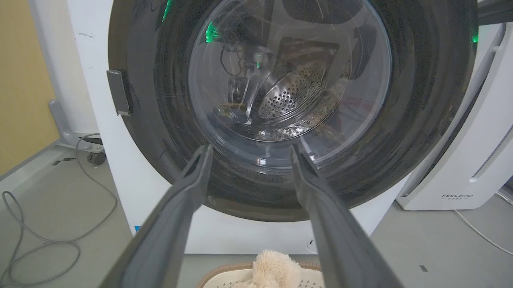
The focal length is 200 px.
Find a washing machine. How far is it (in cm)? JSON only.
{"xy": [175, 51], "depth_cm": 26.8}
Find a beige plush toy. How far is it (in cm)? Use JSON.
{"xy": [277, 270], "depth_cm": 35.5}
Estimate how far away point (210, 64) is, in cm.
30.9
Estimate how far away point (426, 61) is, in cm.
25.6
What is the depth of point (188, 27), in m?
0.259
